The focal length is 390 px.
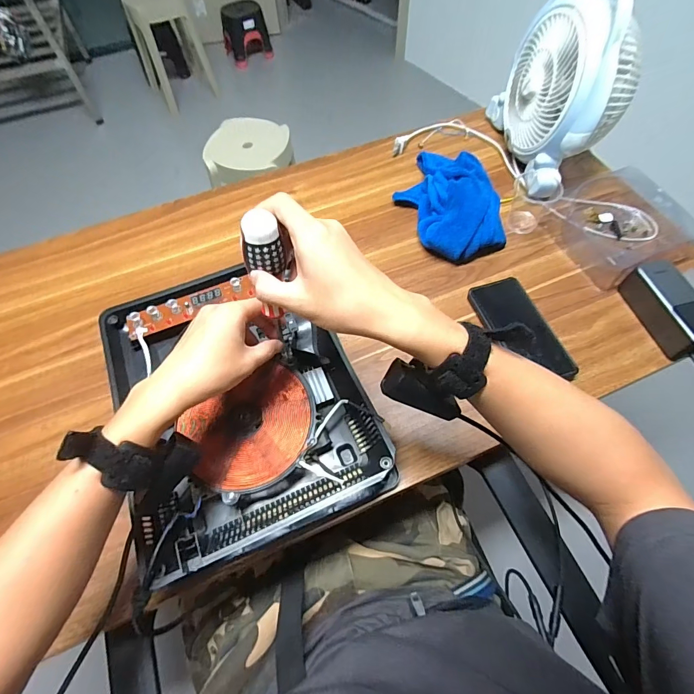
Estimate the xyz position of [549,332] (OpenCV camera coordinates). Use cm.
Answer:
(27.0, -1.9, 51.9)

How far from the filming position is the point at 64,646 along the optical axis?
0.392 meters

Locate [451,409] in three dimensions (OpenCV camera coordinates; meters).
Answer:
(0.094, 0.056, 0.351)

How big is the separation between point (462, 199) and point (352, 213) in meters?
0.183

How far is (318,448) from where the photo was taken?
0.440 meters

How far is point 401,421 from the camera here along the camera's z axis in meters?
0.487

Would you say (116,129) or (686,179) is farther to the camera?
(116,129)

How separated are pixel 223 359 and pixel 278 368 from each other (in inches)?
5.02

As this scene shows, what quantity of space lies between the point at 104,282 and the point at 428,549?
625 mm

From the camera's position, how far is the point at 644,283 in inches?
21.08

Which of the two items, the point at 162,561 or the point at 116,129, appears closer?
the point at 162,561

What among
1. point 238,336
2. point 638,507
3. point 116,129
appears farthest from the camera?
point 116,129

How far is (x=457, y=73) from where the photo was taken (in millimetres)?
2088

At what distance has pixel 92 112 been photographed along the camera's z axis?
201.9 centimetres

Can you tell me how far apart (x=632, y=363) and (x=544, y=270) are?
176 millimetres

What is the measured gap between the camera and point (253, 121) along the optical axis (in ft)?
4.116

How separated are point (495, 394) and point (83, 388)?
1.719 feet

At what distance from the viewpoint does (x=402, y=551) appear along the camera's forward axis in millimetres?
550

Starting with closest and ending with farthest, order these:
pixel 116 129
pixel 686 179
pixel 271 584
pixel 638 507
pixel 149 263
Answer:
1. pixel 638 507
2. pixel 271 584
3. pixel 149 263
4. pixel 686 179
5. pixel 116 129

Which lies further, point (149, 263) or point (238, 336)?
point (149, 263)

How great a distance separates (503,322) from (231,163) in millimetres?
1026

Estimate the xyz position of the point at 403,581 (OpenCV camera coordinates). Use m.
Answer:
(0.078, 0.321, 0.533)

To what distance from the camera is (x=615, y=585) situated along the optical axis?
0.928ft
